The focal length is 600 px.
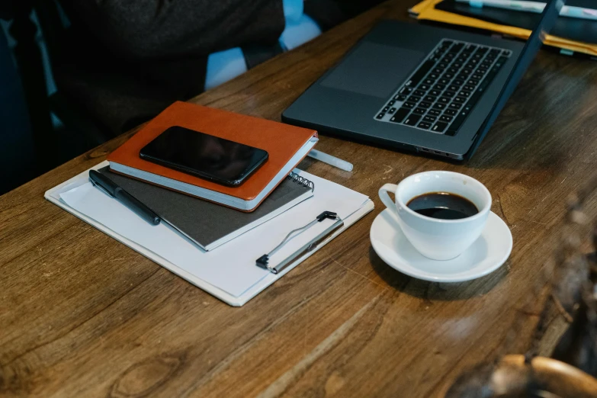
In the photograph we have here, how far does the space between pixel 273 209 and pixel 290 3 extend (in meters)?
0.73

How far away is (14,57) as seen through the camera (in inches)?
57.4

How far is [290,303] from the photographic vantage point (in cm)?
64

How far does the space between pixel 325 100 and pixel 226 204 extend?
1.01 feet

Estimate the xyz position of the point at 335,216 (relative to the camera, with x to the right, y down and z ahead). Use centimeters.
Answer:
(4, 2, 72)

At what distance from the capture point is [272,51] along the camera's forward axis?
50.5 inches

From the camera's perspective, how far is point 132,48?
45.9 inches

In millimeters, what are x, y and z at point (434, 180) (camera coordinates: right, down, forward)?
(150, -21, 665)

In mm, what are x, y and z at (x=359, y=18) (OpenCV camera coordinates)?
(128, -377, 1259)

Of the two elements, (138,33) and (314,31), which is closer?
(138,33)

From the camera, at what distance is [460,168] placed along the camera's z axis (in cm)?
82

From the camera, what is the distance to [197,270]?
67 centimetres

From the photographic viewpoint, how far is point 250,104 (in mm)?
1002

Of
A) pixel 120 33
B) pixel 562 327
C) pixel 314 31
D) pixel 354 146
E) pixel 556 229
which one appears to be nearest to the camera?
pixel 562 327

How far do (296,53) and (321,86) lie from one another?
182 mm

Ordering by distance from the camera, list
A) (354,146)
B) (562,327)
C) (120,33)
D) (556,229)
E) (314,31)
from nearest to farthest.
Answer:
(562,327), (556,229), (354,146), (120,33), (314,31)

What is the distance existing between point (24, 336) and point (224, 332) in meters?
0.21

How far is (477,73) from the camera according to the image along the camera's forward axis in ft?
3.20

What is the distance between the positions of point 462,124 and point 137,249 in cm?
48

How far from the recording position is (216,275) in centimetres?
66

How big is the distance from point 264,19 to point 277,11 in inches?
1.3

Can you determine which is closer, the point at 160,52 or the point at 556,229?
the point at 556,229

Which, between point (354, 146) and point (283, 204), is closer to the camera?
point (283, 204)
